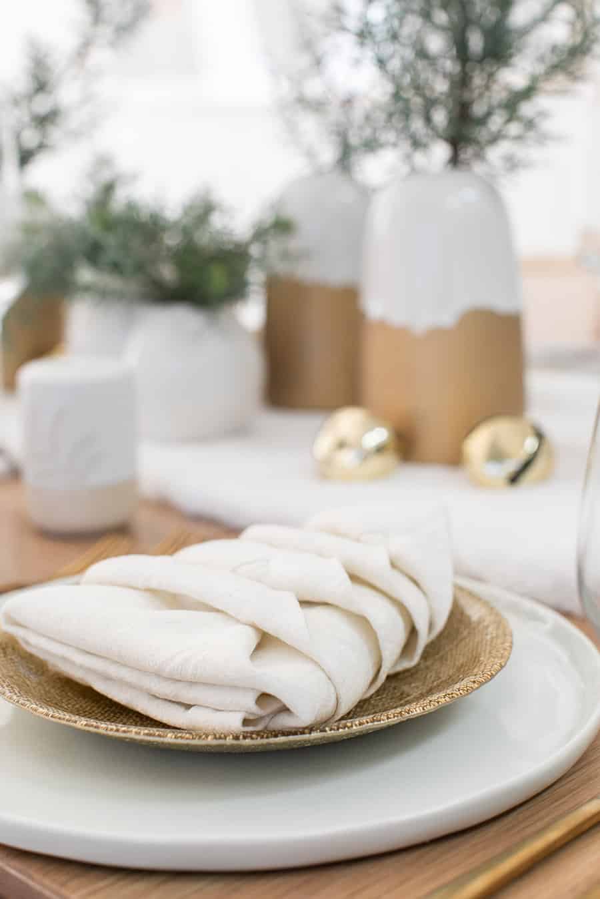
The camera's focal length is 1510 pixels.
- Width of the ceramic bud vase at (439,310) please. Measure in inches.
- 4 in
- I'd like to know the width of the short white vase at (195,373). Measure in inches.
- 3 in
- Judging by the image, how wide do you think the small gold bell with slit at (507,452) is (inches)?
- 2 in
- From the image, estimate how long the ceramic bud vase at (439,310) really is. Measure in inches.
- 7 in
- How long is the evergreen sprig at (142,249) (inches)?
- 7 in
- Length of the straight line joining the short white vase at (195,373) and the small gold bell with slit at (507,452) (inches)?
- 9 in
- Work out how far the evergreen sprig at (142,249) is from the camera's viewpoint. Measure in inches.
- 37 in
